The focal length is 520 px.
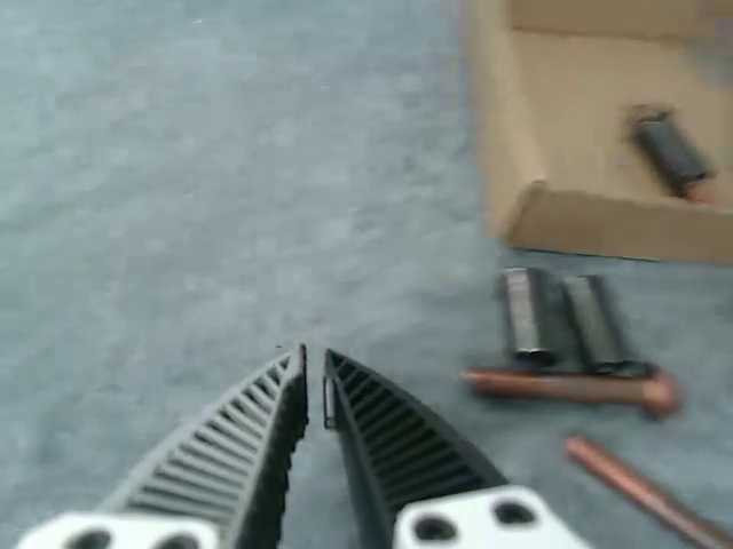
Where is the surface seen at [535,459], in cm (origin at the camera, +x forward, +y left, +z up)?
(17.0, -5.8, -6.1)

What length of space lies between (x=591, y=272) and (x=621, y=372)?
0.148 feet

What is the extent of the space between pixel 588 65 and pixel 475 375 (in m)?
0.192

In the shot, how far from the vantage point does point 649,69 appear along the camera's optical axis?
27.6 centimetres

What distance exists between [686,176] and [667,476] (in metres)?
0.122

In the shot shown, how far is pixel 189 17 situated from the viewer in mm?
265

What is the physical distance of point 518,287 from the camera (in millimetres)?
180

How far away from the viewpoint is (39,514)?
0.501ft

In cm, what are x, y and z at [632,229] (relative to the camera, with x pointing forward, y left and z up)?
(19.3, -10.2, 1.6)

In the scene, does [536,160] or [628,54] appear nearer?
[536,160]

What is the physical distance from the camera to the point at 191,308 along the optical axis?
0.185 meters

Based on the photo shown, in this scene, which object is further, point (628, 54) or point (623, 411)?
point (628, 54)

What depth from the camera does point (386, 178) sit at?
22.2 centimetres

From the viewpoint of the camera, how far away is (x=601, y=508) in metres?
0.166

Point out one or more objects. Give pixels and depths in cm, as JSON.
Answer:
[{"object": "sleeves", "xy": [525, 313], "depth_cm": 17.4}]

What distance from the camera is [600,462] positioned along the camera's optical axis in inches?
6.38

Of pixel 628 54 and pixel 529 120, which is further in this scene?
pixel 628 54

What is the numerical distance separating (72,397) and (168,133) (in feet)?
0.383
